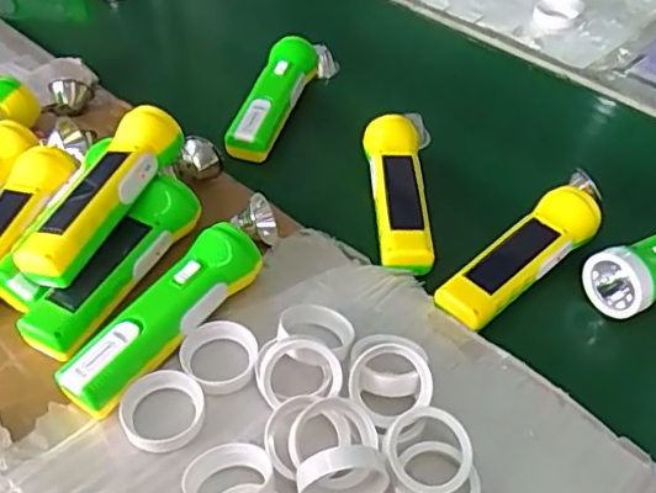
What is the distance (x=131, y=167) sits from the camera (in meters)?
0.512

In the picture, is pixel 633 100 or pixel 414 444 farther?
pixel 633 100

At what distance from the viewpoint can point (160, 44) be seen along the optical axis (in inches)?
44.98

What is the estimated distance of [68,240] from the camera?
0.474 meters

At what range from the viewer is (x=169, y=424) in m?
0.441

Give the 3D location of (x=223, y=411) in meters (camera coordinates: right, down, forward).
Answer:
(-0.070, 0.110, 0.461)

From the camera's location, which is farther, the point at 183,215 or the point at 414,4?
the point at 414,4

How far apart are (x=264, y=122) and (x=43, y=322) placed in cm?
27.3

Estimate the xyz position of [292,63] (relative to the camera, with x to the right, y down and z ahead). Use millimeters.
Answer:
(-35, -182, 683)

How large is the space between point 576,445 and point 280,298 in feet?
0.762

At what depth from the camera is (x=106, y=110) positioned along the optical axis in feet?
2.277

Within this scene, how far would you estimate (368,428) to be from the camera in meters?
0.435

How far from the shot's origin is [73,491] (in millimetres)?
414

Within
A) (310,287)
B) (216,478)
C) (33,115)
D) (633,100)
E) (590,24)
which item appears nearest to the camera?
(216,478)

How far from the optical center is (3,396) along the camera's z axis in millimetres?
459

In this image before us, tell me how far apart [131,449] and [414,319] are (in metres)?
0.217

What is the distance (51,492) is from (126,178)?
0.723 ft

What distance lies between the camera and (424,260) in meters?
0.545

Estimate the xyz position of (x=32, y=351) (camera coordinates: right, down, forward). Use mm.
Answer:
(-210, 75, 490)

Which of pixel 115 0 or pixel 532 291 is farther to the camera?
pixel 115 0

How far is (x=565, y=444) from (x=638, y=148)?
417 millimetres

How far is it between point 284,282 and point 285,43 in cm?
27.7

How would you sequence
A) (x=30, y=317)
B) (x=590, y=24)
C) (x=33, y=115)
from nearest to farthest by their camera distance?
(x=30, y=317)
(x=33, y=115)
(x=590, y=24)
